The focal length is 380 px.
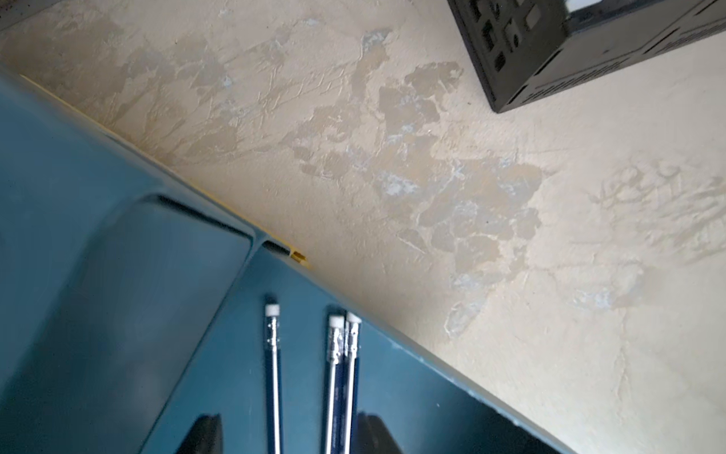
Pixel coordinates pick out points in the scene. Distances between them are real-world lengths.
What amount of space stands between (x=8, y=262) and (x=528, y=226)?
0.866ft

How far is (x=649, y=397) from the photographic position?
0.255 meters

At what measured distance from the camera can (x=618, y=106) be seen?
270 mm

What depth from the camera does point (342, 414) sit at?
0.588 ft

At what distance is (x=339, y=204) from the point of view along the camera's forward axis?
0.847 feet

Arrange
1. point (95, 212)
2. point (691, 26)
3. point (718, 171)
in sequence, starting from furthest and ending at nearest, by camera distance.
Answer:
point (718, 171) → point (691, 26) → point (95, 212)

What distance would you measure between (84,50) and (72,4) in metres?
0.041

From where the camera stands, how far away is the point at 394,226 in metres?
0.258

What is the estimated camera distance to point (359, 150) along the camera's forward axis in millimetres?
262

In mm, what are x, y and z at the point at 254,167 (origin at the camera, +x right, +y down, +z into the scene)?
(-77, -39, 259)

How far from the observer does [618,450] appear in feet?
0.823

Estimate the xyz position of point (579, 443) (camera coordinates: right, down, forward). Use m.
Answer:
(0.122, 0.117, 0.250)

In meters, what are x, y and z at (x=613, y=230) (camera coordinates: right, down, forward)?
(0.147, 0.002, 0.263)

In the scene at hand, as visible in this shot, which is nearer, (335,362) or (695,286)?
(335,362)

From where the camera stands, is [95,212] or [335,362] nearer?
[95,212]

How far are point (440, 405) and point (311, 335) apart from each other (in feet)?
0.208

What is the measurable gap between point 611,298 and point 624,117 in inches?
4.14

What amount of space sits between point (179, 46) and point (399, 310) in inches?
9.34

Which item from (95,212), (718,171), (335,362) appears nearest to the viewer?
(95,212)

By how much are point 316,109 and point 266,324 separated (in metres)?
0.148

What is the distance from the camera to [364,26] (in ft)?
0.892

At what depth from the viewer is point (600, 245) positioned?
0.262 meters

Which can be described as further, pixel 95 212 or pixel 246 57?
pixel 246 57
